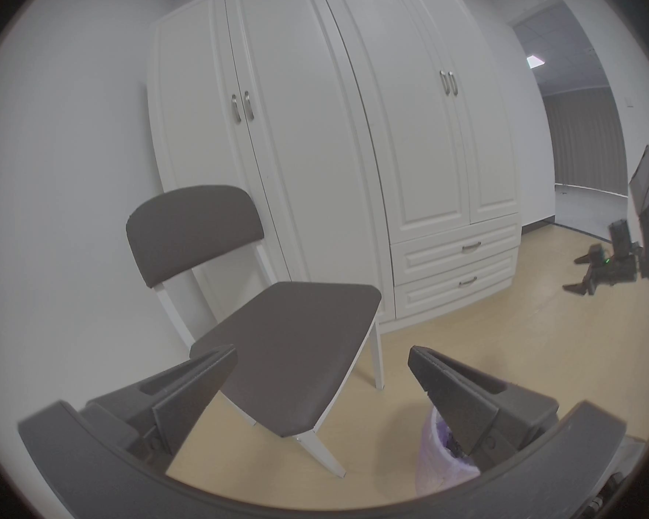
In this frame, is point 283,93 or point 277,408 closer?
point 277,408

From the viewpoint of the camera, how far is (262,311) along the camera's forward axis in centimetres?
47.9

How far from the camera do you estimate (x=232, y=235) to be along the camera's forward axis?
51.4 centimetres

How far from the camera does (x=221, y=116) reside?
50.7 centimetres

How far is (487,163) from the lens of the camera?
2.018 feet

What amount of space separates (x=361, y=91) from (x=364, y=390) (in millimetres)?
1074

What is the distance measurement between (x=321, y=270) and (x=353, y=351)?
437 mm

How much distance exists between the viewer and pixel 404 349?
0.758 m

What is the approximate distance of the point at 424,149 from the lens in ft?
1.949

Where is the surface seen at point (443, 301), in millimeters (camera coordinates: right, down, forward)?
(576, 204, 827)

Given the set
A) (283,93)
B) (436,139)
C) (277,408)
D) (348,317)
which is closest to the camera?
(277,408)

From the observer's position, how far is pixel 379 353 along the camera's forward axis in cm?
53.6

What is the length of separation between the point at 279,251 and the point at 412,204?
1.736 ft

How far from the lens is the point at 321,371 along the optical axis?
272 mm

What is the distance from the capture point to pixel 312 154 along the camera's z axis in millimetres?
583

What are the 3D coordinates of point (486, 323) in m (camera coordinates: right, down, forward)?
(0.767, 0.306, 0.712)

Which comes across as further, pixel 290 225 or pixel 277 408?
pixel 290 225

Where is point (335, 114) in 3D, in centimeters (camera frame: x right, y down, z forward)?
(4.0, -48.6, 54.0)

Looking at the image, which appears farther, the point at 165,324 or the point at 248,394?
the point at 165,324

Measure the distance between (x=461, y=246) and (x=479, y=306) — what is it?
0.392 m

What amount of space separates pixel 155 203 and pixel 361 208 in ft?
2.028

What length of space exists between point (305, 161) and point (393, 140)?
0.320m

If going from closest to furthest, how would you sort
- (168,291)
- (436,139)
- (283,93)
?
1. (283,93)
2. (436,139)
3. (168,291)
